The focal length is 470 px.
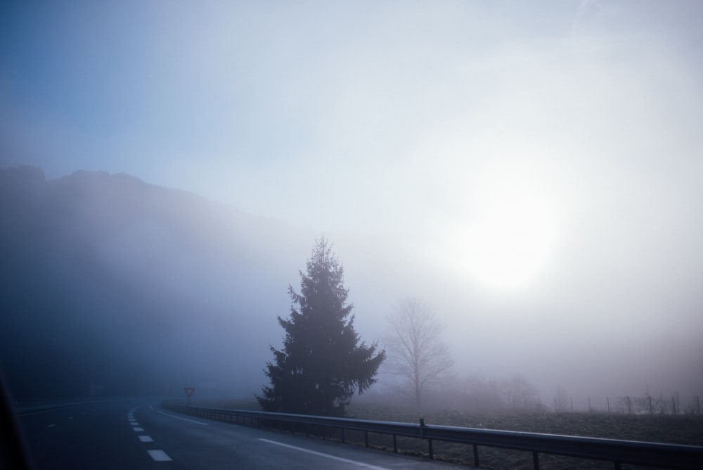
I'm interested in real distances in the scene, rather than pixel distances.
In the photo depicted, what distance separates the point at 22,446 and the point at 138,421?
26.8 m

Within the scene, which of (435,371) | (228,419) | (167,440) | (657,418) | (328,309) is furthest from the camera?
(435,371)

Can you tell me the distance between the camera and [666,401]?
79.2ft

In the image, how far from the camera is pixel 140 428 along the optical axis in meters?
20.5

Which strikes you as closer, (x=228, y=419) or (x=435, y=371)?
(x=228, y=419)

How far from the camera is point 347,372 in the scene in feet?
80.5

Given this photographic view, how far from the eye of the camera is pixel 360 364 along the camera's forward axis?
81.0 feet

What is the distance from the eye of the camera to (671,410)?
22281 mm

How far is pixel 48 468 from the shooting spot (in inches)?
360

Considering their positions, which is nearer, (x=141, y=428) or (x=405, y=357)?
(x=141, y=428)

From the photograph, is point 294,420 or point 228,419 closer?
point 294,420

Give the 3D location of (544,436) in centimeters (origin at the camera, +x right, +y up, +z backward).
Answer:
(344, -359, -837)

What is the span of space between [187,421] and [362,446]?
1664 centimetres

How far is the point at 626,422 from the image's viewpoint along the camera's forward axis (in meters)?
17.7

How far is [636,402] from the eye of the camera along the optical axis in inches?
1075

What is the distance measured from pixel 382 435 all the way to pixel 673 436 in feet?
32.5

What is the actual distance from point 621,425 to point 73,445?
1822cm

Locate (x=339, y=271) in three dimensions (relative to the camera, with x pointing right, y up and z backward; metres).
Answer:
(-0.72, -2.15, -27.42)

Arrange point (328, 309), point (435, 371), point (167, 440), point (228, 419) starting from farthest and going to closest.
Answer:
point (435, 371) > point (228, 419) > point (328, 309) > point (167, 440)

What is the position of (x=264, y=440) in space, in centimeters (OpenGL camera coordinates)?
(-286, -675, -1548)

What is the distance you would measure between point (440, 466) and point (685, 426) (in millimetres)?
11378

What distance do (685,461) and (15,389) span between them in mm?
91068

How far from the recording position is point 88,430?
19.8 m
